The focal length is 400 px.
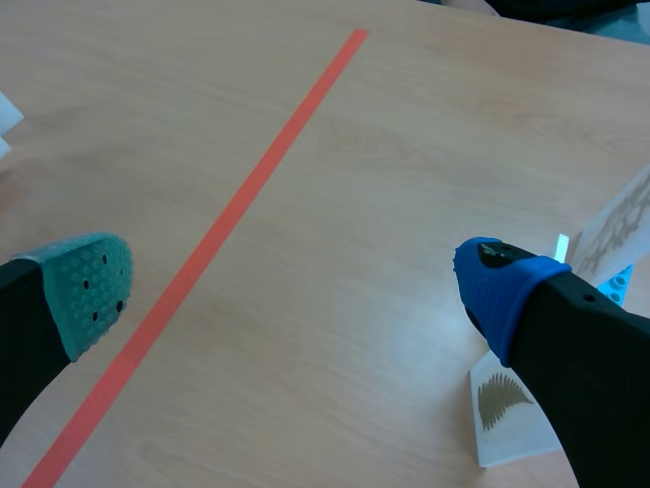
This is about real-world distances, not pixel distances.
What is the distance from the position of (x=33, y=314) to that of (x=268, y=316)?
255 millimetres

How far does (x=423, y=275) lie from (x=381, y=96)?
0.750 feet

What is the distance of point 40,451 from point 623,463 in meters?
0.356

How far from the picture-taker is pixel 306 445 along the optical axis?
280mm

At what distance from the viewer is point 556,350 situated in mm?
78

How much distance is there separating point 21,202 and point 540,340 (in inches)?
19.03

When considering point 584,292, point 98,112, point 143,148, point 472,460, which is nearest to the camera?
point 584,292

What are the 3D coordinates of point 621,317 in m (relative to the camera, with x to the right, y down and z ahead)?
(0.047, 0.012, 0.063)

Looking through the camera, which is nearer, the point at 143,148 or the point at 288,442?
the point at 288,442

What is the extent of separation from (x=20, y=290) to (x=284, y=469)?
0.248 meters

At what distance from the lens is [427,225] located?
0.369 m

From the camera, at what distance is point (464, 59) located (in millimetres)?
486

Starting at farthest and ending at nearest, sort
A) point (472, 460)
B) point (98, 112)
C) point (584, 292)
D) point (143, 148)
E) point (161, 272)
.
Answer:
point (98, 112) → point (143, 148) → point (161, 272) → point (472, 460) → point (584, 292)

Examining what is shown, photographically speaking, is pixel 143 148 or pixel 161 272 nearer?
pixel 161 272

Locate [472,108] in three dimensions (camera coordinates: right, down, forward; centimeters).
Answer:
(15.9, -15.0, 44.3)

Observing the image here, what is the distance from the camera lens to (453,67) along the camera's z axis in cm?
47.9

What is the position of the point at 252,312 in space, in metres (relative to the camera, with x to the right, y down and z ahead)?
(-0.066, 0.059, 0.331)

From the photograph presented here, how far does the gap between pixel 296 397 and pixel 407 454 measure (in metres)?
0.089

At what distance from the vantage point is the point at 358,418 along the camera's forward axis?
28.8 cm

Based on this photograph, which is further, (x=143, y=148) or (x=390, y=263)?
(x=143, y=148)

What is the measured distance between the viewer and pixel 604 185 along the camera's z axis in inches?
15.10

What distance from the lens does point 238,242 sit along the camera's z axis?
36.5 centimetres

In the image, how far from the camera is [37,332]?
0.080m
